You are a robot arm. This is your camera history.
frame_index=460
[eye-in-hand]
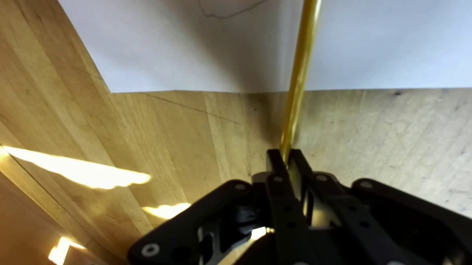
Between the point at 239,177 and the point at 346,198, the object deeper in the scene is the point at 239,177.
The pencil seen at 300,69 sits 0.127 m from the camera.
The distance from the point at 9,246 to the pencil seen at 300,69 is 0.495 m.
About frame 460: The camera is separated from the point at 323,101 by 0.145 m.
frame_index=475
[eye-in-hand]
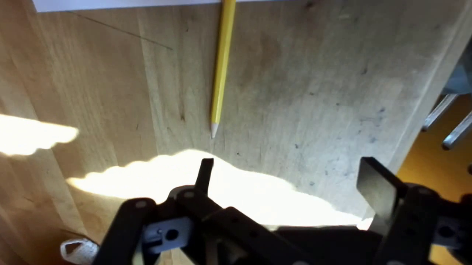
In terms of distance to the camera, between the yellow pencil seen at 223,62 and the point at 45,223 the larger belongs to the point at 45,223.
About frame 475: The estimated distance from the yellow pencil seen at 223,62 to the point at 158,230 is 0.108 m.
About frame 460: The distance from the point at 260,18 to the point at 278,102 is 0.048 m.
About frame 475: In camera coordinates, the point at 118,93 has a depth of 0.208 m.
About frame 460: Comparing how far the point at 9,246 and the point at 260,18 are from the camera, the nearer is the point at 260,18.
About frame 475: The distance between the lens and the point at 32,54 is 0.205 m.
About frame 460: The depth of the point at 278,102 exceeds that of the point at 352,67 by 0.027 m.
